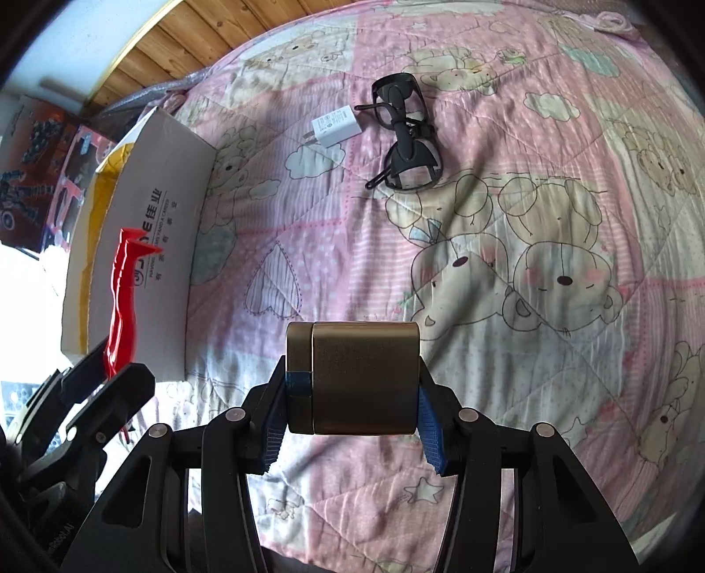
Give me the range from the camera to the dark bronze rounded metal tin near (353, 379). In centimetres, please.
=> Roughly 10 centimetres.
What's the length of the vector from the white USB wall charger near (335, 127) to the pink cartoon-bear quilt near (507, 309), in centimetres?
=> Roughly 22 centimetres.
In three-dimensional space, how far apart are the point at (243, 352) and the dark bronze rounded metal tin near (353, 379), in centimetres?
=> Roughly 17 centimetres.
What's the z-distance of the point at (335, 417) from the camera, in centimetres?
=> Roughly 10 centimetres.
Please report the distance between the lens and the white USB wall charger near (335, 127). In centimetres, please.
=> Roughly 22 centimetres.
